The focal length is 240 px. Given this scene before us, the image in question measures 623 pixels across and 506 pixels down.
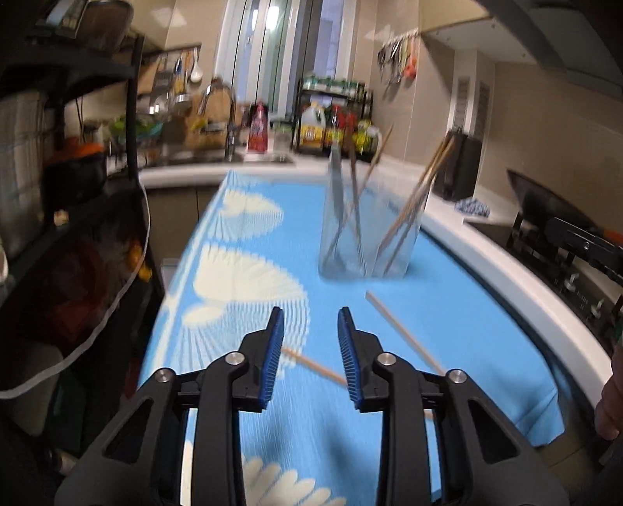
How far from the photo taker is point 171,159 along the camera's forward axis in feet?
3.285

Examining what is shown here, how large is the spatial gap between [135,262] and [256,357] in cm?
86.2

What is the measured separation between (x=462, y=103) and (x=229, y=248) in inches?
43.15

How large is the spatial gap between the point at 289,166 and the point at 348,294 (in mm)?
656

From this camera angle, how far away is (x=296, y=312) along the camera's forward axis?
0.921 ft

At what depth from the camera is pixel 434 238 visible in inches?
19.92

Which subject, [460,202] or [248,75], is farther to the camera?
[248,75]

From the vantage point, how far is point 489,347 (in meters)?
0.240

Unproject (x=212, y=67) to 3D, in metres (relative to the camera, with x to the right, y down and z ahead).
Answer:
(-0.525, -0.981, 0.896)

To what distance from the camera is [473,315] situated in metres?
0.297

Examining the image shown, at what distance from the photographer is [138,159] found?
79.5 cm

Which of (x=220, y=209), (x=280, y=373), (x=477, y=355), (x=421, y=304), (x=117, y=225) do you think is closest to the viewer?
(x=280, y=373)

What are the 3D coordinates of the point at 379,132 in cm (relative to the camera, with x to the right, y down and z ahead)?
(34.1, -61.1, 106.5)

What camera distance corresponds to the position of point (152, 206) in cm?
67.9

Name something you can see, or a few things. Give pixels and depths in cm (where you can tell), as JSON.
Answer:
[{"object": "clear plastic cup", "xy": [368, 230]}, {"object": "blue patterned mat", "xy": [249, 241], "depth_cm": 40.8}]

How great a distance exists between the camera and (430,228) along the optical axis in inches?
20.20

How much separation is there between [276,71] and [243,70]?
0.631 ft

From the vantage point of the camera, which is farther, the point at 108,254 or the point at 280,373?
the point at 108,254
